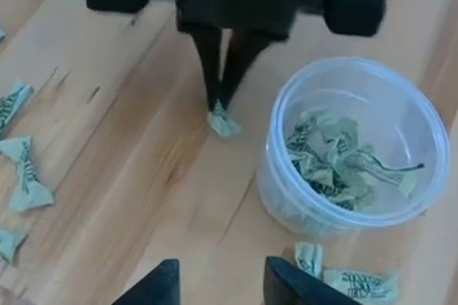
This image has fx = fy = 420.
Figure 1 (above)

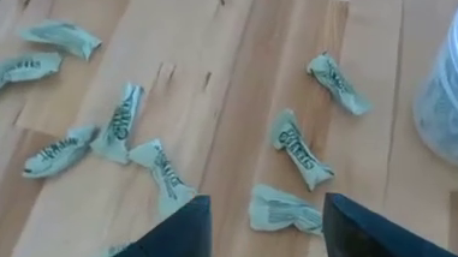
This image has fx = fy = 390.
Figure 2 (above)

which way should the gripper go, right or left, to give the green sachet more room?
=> left
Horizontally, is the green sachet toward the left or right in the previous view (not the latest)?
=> left
